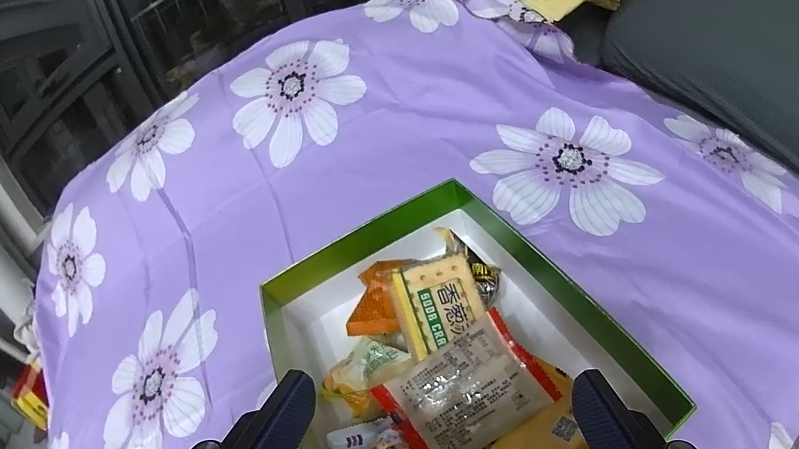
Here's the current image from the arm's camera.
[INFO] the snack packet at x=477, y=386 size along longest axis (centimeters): 9.0
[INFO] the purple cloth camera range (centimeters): 28.5
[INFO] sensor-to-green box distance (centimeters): 32.5
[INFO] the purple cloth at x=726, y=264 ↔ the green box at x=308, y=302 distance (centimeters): 39.6
